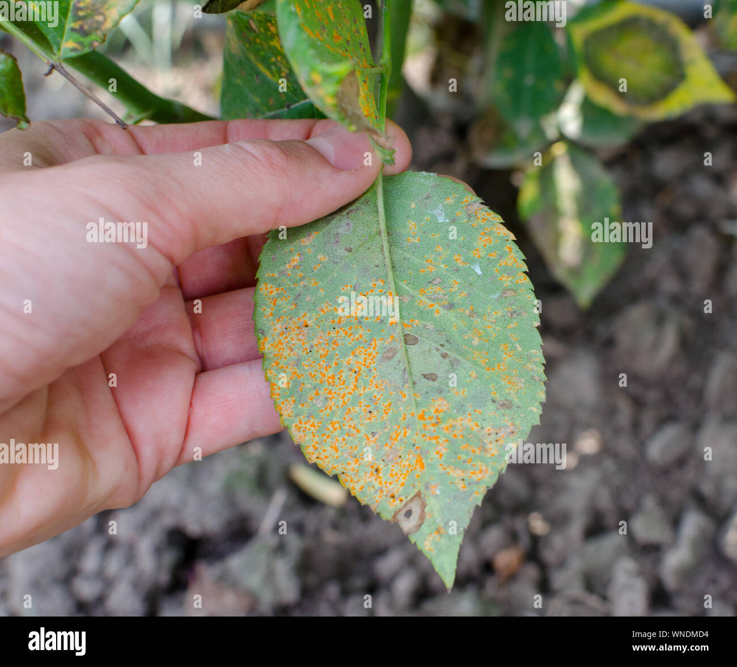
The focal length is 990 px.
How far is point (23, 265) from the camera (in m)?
0.20
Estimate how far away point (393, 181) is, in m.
0.22
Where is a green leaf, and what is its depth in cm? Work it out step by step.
Position in the image: (410, 358)
Opposite edges: (375, 184), (448, 585)
Apparent size = sqrt((448 - 375)^2 + (585 - 184)^2) = 408 px
Physical size: about 8.6 cm
Distance from the camera = focal length * physical size / apparent size = 990 * 8.6 / 408 = 20.9 cm
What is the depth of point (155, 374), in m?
0.25
